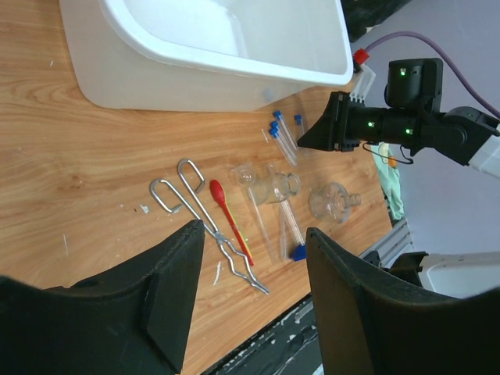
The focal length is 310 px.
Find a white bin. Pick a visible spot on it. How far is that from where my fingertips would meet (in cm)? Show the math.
Where the fingertips would meet: pixel (253, 228), depth ≈ 14.9 cm
White bin: pixel (167, 55), depth ≈ 22.7 cm
Forward = object depth - fingertip depth = 22.7 - 14.9 = 7.8 cm
Right of the fingertips ≈ -6.5 cm
Down from the fingertips ≈ -12.0 cm
Distance = √(forward² + right² + down²) = √(7.8² + (-6.5)² + (-12.0)²) = 15.7 cm
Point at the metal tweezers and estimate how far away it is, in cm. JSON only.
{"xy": [214, 232], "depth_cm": 43.9}
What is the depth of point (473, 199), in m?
0.746
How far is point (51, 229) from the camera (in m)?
0.311
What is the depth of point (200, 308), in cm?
40.8
